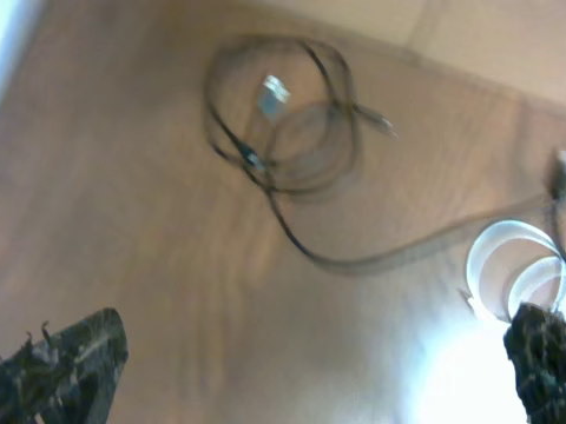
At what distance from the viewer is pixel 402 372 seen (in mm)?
363

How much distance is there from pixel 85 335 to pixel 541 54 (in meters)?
0.368

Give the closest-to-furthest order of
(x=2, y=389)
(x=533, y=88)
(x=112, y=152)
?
(x=2, y=389)
(x=533, y=88)
(x=112, y=152)

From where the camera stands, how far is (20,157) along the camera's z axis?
42.8 centimetres

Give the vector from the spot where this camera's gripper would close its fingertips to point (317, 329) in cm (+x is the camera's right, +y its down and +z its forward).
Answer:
(2.8, 8.1, 28.2)

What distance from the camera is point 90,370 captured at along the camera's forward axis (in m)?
0.084

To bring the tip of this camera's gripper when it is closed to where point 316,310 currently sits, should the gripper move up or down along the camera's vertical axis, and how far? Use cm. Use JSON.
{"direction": "down", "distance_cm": 6.3}

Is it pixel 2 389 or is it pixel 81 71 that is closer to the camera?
pixel 2 389

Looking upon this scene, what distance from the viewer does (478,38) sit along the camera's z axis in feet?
1.022

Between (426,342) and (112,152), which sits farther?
(112,152)

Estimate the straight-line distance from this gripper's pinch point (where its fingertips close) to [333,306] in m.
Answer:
0.291

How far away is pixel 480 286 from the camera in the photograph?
0.358 metres

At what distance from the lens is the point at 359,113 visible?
1.261 ft

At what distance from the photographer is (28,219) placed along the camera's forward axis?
16.65 inches

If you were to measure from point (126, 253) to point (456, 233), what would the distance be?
33.5 cm

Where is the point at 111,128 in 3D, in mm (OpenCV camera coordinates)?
(-181, -88, 418)

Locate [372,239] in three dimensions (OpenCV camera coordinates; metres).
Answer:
(0.089, 0.028, 0.375)

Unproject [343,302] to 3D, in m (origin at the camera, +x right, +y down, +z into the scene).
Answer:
(0.061, 0.089, 0.375)

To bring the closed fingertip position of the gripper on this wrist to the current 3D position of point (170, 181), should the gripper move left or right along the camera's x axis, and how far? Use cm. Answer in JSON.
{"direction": "left", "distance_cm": 12.2}

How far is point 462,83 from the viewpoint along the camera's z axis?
372 mm

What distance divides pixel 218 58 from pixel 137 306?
0.272 meters

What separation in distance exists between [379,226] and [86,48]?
14.44 inches

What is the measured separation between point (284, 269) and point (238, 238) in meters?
0.056

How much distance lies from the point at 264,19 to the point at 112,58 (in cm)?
16.9

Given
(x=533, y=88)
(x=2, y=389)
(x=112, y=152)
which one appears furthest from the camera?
(x=112, y=152)

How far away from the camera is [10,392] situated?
0.065 m

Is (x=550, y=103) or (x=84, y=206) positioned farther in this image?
(x=84, y=206)
